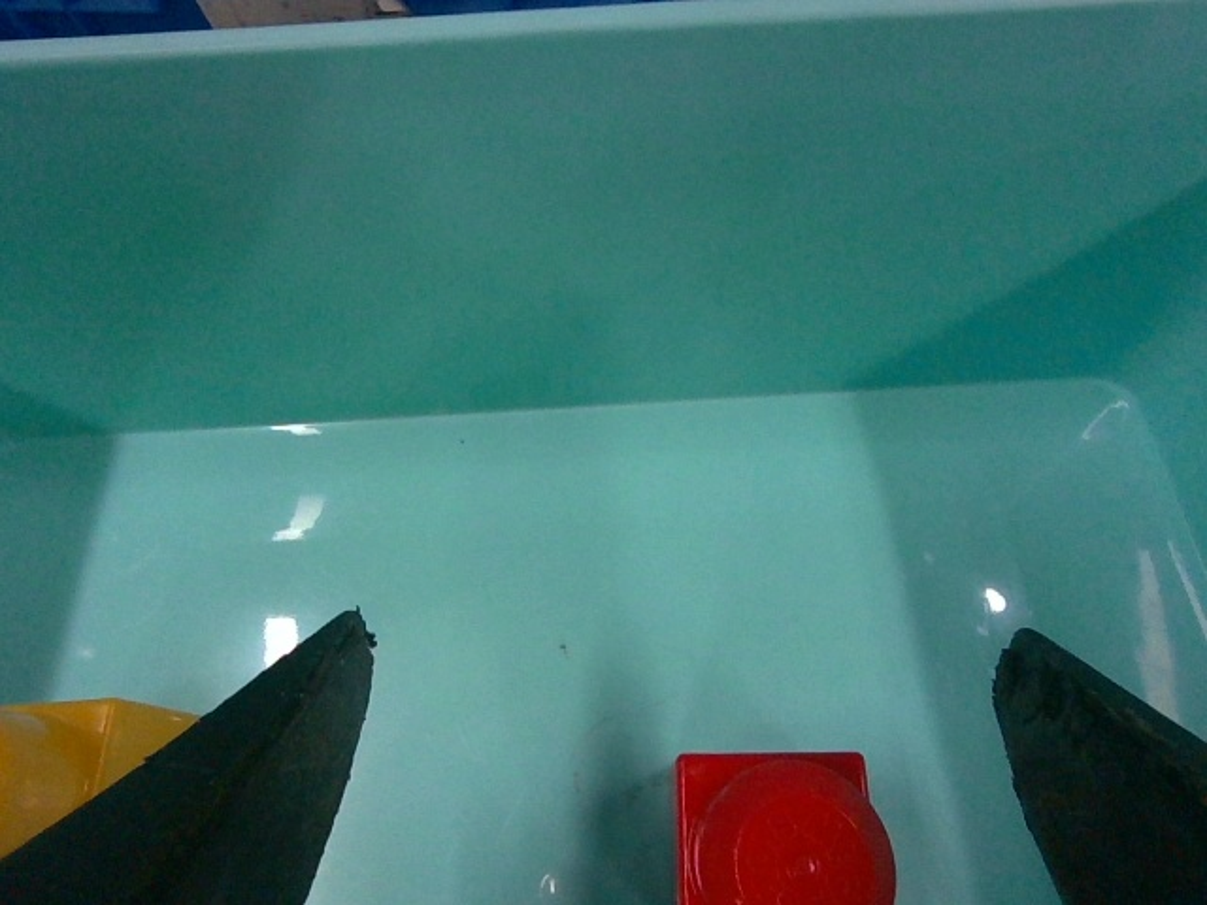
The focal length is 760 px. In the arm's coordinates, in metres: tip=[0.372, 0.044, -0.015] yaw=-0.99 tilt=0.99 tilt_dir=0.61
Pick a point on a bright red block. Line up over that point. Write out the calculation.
Bright red block: pixel (783, 834)
Where the gripper would land: (672, 720)
Gap right in the image: about 0.013 m
Gap up in the image: about -0.024 m
Image right, in the arm's axes = (cos(yaw), sin(yaw)) = (cos(-0.99), sin(-0.99)) = (0.549, -0.836)
Image up, in the arm's axes = (-sin(yaw), cos(yaw)) = (0.836, 0.549)
Move = gap right * image right + gap up * image up = 0.013 * (0.549, -0.836) + (-0.024) * (0.836, 0.549) = (-0.013, -0.024) m
Goal = tip + move = (0.372, 0.044) + (-0.013, -0.024) = (0.359, 0.020) m
Length of the move = sqrt((-0.013)^2 + (-0.024)^2) = 0.027 m
Lined up before the move (within 0.02 m)? 0.027 >= 0.02, so no
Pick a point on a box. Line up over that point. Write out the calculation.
Box: pixel (568, 283)
Where the gripper would land: (672, 720)
Gap right in the image: about -0.021 m
Gap up in the image: about 0.076 m
Image right, in the arm's axes = (cos(yaw), sin(yaw)) = (cos(-0.99), sin(-0.99)) = (0.549, -0.836)
Image up, in the arm's axes = (-sin(yaw), cos(yaw)) = (0.836, 0.549)
Move = gap right * image right + gap up * image up = -0.021 * (0.549, -0.836) + 0.076 * (0.836, 0.549) = (0.052, 0.059) m
Goal = tip + move = (0.372, 0.044) + (0.052, 0.059) = (0.424, 0.103) m
Length of the move = sqrt(0.052^2 + 0.059^2) = 0.079 m
Lined up before the move (within 0.02 m)? 0.079 >= 0.02, so no
